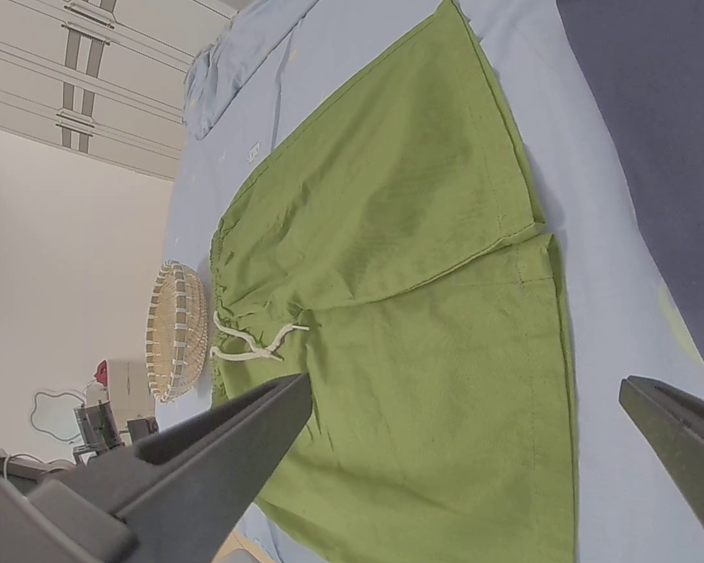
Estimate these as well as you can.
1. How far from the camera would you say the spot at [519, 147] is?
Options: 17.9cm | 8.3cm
17.9cm
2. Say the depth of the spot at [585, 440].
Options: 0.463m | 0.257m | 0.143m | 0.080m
0.143m
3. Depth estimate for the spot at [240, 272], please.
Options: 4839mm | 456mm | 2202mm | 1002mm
456mm
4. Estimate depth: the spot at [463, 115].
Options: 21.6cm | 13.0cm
21.6cm
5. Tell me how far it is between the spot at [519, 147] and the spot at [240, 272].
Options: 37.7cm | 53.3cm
37.7cm
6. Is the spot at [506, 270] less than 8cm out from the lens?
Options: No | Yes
No
